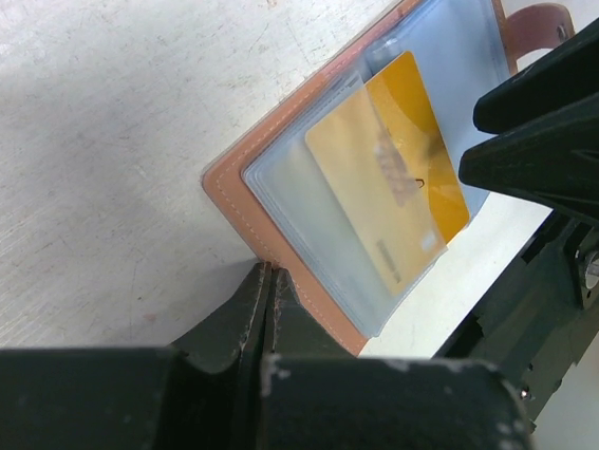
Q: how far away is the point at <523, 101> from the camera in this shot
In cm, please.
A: It's about 15.4 cm away.
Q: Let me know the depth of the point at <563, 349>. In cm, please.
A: 32.5 cm from the camera.
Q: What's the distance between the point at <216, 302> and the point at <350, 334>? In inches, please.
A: Around 2.4 in.
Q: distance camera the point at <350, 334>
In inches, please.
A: 6.9 in.
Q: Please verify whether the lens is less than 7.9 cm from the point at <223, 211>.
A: no
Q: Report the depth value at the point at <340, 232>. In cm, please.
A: Estimated at 15.9 cm.
